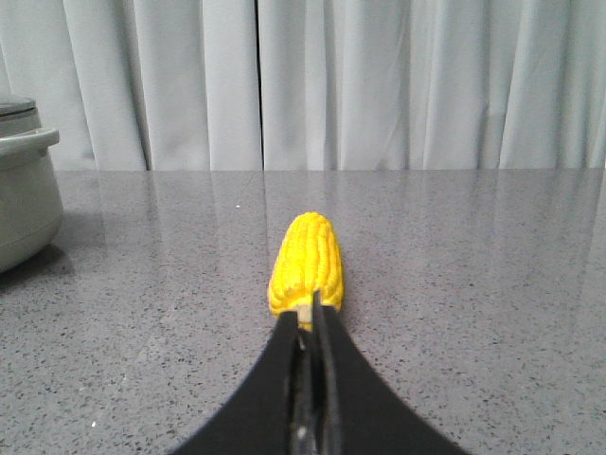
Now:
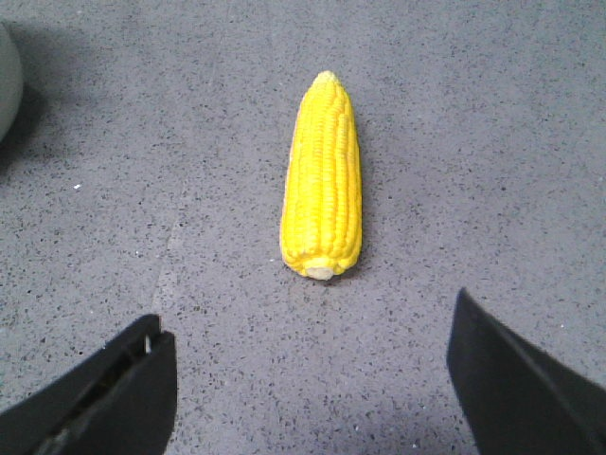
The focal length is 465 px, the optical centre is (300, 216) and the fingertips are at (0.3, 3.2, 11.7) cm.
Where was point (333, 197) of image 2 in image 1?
[316, 256]
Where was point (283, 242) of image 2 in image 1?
[270, 290]
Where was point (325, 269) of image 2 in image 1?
[309, 307]
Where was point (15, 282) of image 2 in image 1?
[6, 346]
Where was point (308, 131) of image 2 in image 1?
[295, 229]
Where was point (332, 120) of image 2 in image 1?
[315, 224]
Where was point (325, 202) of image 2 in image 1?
[308, 258]
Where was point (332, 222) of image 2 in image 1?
[315, 267]
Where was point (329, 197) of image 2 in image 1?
[312, 256]
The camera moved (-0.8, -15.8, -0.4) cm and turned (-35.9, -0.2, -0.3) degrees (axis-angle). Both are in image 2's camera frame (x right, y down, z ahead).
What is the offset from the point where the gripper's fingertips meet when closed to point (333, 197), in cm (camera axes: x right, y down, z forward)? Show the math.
In image 1: (316, 256)
Lens distortion: small
With the camera's turn undone = (316, 256) rotated by (35.9, 0.2, 0.3) degrees = (321, -63)
Disparity in y = -63 - 197 = -260 px
Pixels from centre = -63 - 216 = -279 px
Depth = (focal length * move down - pixels from centre * move ahead) / disparity = (465 * (-15.8) - (-279) * (-0.4)) / (-260) = (-7347 - 111.6) / (-260) = -7458.6 / (-260) = 28.7 cm
Right of the camera = (x - centre x) * depth / focal length = (333 - 300) * 28.7 / 465 = 2.0 cm
Down from the camera = (y - centre y) * depth / focal length = (197 - 216) * 28.7 / 465 = -1.2 cm
From the fingertips = (right, down, depth) - fingertips = (2.0, -1.2, 28.7) - (0.3, 3.2, 11.7) = (1.7, -4.4, 17.0) cm
Between the fingers? no
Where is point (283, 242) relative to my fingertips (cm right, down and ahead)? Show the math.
In image 1: (270, 290)
Lens distortion: small
With the camera's turn undone = (270, 290) rotated by (35.9, 0.2, 0.3) degrees = (269, -20)
Disparity in y = -20 - 242 = -262 px
Pixels from centre = -20 - 216 = -236 px
Depth = (focal length * move down - pixels from centre * move ahead) / disparity = (465 * (-15.8) - (-236) * (-0.4)) / (-262) = (-7347 - 94.4) / (-262) = -7441.4 / (-262) = 28.4 cm
Right of the camera = (x - centre x) * depth / focal length = (283 - 300) * 28.4 / 465 = -1.0 cm
Down from the camera = (y - centre y) * depth / focal length = (242 - 216) * 28.4 / 465 = 1.6 cm
From the fingertips = (right, down, depth) - fingertips = (-1.0, 1.6, 28.4) - (0.3, 3.2, 11.7) = (-1.3, -1.6, 16.7) cm
Between the fingers? no
